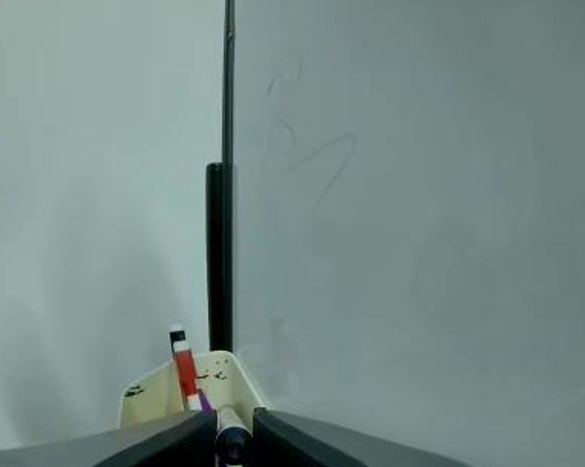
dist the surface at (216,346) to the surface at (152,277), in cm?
39.7

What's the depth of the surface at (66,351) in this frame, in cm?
35.5

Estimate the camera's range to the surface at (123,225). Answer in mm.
469

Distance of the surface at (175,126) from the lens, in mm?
543

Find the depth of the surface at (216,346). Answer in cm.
20.0

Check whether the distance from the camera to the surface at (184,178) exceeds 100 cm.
No

